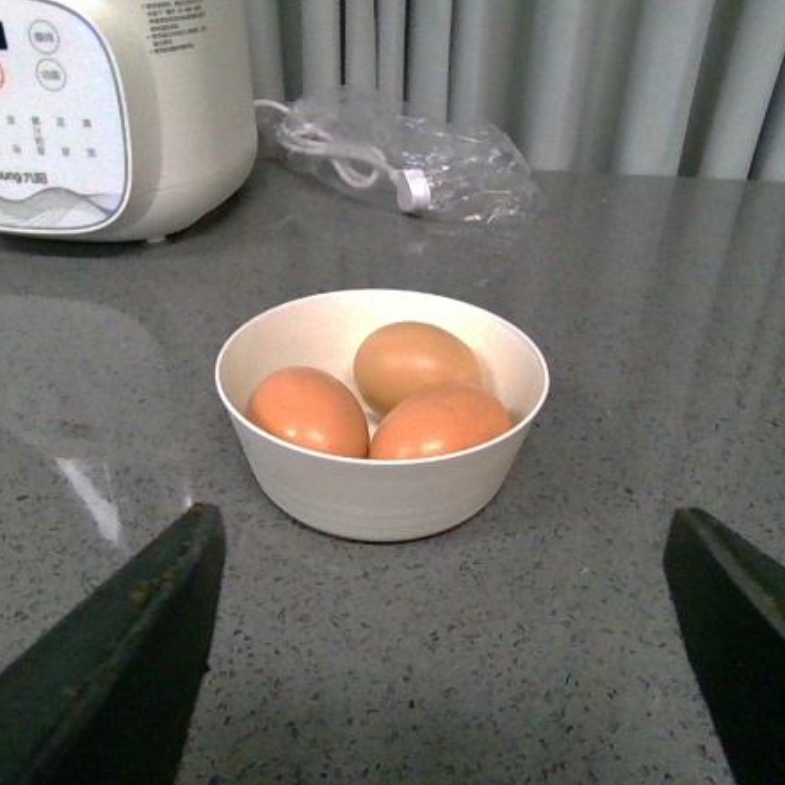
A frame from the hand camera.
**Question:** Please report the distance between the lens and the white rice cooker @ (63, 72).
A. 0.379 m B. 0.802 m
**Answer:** A. 0.379 m

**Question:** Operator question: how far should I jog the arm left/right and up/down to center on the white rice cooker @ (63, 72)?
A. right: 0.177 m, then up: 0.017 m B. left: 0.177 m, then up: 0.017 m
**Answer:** B. left: 0.177 m, then up: 0.017 m

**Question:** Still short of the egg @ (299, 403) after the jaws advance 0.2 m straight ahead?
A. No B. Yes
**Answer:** A. No

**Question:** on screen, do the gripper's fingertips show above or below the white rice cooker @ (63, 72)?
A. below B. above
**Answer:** A. below

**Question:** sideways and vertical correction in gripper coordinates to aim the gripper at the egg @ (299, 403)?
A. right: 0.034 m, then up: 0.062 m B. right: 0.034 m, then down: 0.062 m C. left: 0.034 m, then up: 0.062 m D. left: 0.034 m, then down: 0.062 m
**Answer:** D. left: 0.034 m, then down: 0.062 m

